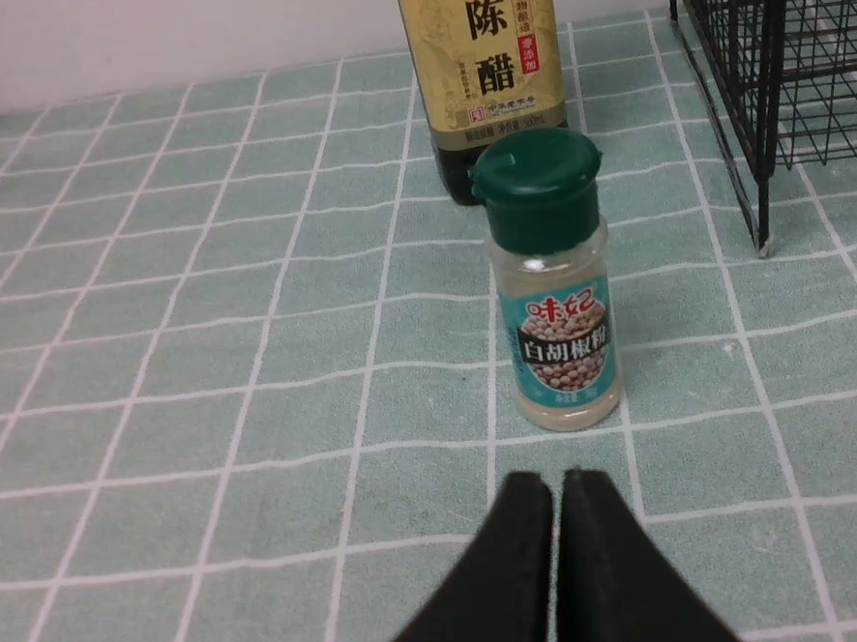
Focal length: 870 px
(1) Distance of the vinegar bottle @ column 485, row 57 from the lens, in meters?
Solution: 0.372
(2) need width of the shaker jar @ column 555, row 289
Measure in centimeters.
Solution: 3.5
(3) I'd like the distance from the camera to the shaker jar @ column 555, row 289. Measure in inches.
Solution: 10.6
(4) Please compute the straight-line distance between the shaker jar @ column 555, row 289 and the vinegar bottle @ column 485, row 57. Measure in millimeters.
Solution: 148
